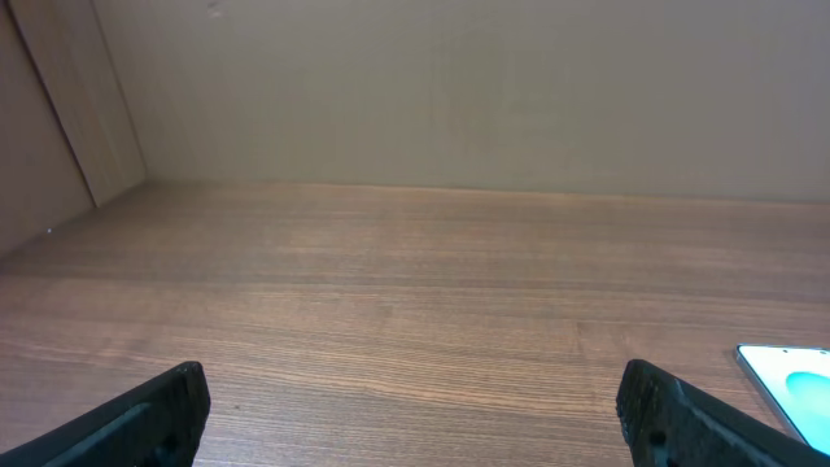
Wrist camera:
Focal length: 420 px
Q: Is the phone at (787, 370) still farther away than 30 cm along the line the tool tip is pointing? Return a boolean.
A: False
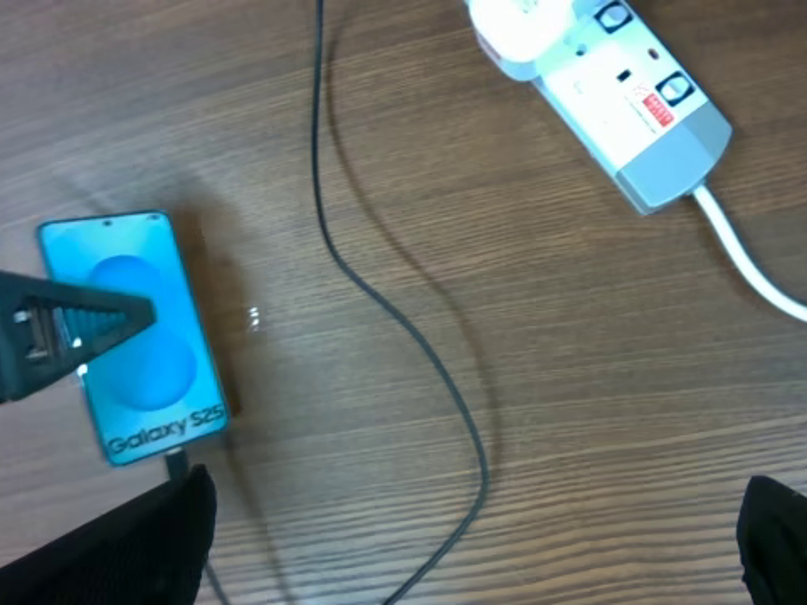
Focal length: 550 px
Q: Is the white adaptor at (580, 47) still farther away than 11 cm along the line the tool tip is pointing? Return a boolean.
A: True
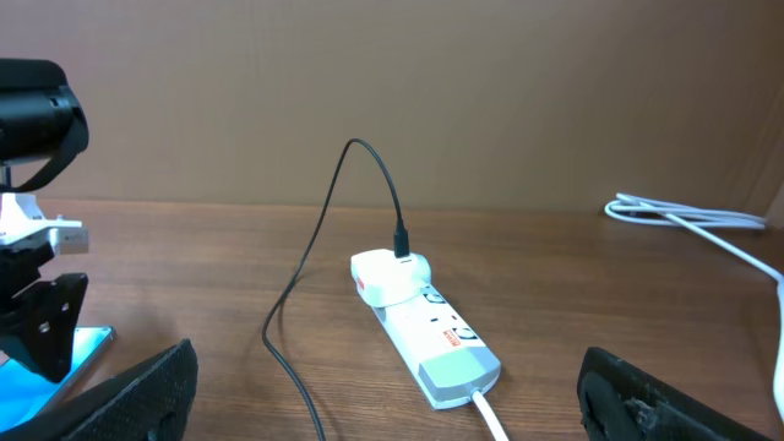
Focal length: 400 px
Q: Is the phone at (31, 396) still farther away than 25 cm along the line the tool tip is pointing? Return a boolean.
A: False
